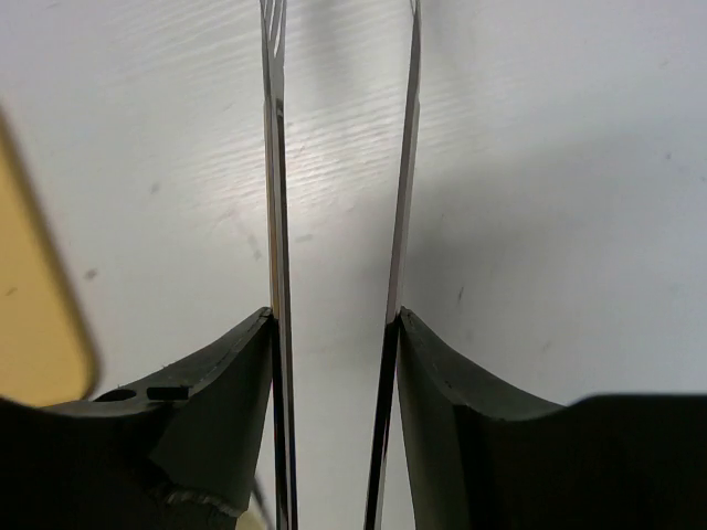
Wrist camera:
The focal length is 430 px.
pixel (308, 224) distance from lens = 26 centimeters
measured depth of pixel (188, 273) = 28 centimeters
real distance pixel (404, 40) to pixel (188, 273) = 19 centimeters
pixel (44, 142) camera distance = 27 centimeters
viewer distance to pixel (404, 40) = 23 centimeters
